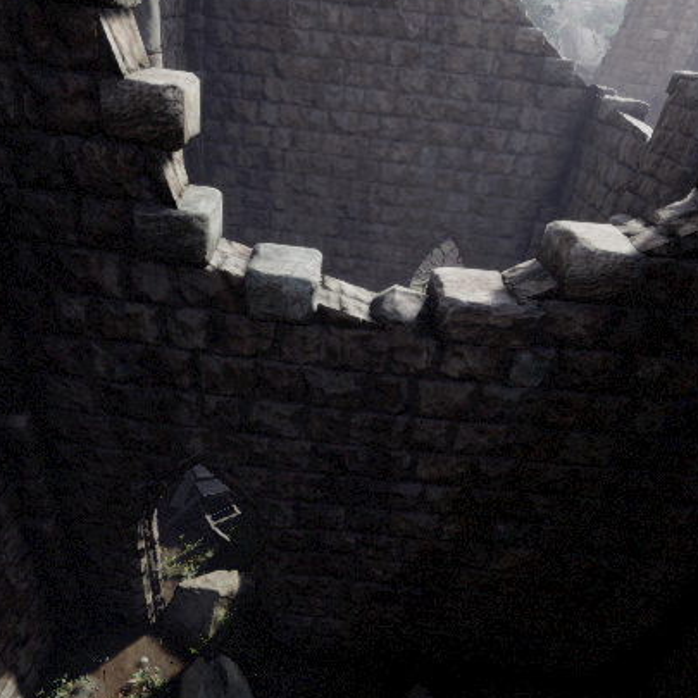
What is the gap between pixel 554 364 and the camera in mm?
5687

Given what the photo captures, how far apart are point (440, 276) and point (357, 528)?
10.6 feet

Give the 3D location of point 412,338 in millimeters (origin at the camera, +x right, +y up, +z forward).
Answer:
(594, 64, 5470)

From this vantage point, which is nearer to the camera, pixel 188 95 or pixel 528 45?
pixel 188 95

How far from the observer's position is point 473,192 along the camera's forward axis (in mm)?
14145

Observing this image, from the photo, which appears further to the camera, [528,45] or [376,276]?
[376,276]

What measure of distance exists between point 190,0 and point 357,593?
1193 cm

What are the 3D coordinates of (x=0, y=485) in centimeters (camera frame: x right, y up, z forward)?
(-395, -155, 576)

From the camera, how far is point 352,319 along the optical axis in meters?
5.39

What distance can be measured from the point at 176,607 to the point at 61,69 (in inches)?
291

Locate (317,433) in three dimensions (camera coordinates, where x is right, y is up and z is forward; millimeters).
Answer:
(-356, -961, 6024)

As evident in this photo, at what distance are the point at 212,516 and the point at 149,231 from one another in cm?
637

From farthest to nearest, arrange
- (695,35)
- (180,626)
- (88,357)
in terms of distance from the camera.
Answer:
(695,35)
(180,626)
(88,357)

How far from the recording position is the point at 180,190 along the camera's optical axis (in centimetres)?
516

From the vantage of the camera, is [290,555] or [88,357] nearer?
[88,357]

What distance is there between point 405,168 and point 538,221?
3.48 metres

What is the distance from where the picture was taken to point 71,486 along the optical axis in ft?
21.3

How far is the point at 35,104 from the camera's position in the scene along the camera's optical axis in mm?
4514

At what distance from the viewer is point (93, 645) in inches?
303

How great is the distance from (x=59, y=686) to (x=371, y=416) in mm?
6153

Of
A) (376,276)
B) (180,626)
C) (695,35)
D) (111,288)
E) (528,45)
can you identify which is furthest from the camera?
(695,35)

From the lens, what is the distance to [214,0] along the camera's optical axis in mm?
12236

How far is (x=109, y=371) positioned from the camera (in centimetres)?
563
